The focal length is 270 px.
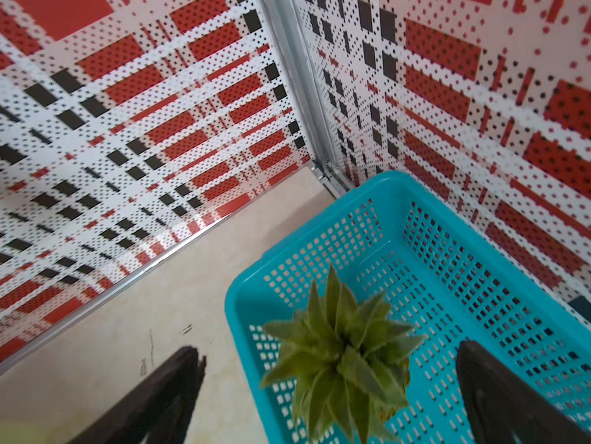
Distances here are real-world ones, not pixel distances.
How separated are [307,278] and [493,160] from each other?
25.1 centimetres

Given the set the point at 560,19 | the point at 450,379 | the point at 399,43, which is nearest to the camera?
the point at 560,19

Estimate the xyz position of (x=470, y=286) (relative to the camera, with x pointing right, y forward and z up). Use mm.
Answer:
(198, 280, -68)

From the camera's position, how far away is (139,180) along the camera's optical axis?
1.507ft

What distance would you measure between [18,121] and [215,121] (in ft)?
0.716

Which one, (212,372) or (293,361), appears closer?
(293,361)

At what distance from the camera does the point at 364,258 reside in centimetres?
38.8

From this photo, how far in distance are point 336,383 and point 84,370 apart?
0.482 m

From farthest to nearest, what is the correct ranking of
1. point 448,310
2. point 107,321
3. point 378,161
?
point 107,321 > point 378,161 > point 448,310

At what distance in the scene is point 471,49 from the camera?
15.2 cm

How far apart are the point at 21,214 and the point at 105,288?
0.632 feet

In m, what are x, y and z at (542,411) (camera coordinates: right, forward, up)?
(0.060, 0.058, -0.043)

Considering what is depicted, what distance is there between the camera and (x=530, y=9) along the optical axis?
114 millimetres

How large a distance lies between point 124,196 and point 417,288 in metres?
0.475

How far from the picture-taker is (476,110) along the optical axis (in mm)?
174

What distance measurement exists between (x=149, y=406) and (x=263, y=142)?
1.493 ft

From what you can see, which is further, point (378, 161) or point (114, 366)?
point (114, 366)

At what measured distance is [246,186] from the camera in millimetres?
542

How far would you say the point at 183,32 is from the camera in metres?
0.346

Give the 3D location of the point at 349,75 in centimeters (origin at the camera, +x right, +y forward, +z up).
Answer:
(6.7, 31.1, 16.4)

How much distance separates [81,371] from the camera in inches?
18.35

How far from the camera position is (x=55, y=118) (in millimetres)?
358

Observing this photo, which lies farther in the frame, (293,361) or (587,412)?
(587,412)
